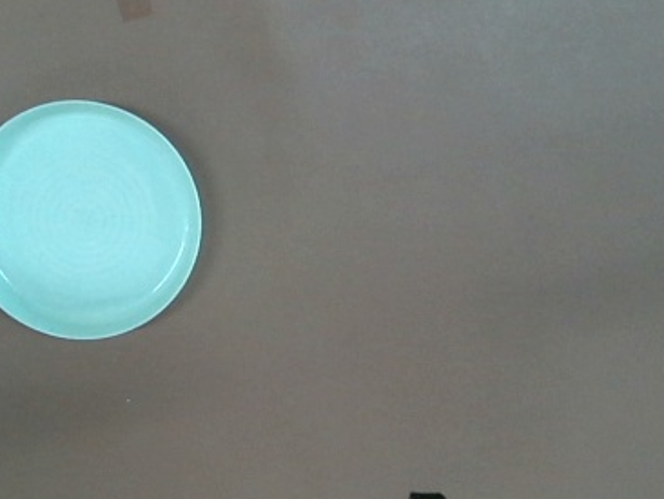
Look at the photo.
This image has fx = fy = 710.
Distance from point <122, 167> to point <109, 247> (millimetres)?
Approx. 64 mm.
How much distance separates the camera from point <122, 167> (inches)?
Approx. 20.9 in.
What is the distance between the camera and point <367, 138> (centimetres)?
Approx. 55.8 cm.
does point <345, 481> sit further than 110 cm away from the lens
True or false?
False.
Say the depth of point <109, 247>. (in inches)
Approx. 21.3 in.
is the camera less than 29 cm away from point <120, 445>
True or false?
False.
